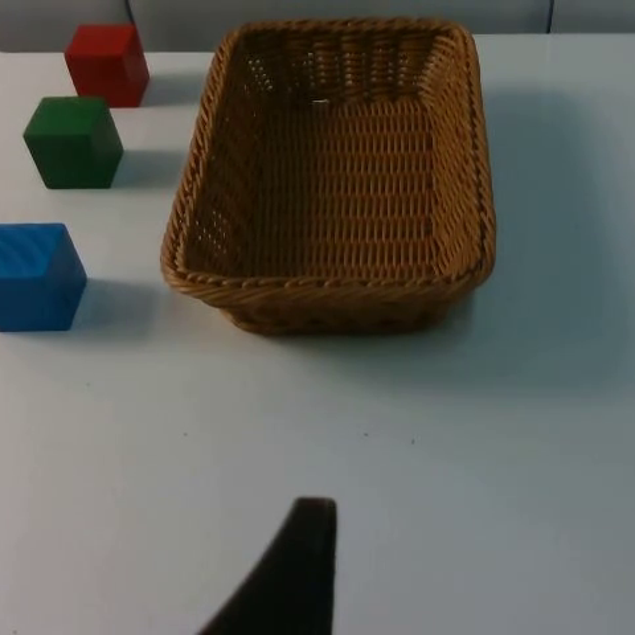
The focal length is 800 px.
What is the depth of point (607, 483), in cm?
44.1
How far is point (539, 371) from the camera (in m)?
0.494
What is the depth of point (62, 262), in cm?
52.2
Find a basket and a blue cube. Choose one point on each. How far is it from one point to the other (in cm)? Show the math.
Basket: pixel (336, 173), depth: about 62.0 cm
Blue cube: pixel (25, 277), depth: about 49.4 cm
Offset across the image: about 20.5 cm
Depth offset = 62.0 - 49.4 = 12.6 cm
Total distance = sqrt(offset across the image^2 + depth offset^2) = sqrt(20.5^2 + 12.6^2) = 24.1 cm
